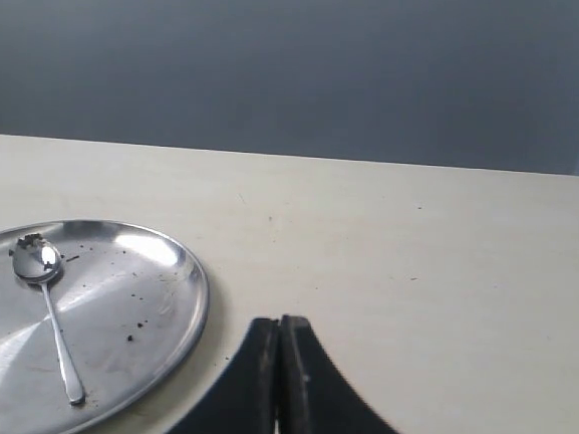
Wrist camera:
**Question:** What is the current distance between the fingertips and the plate at (74, 333)? Round it.
**Answer:** ~30 cm

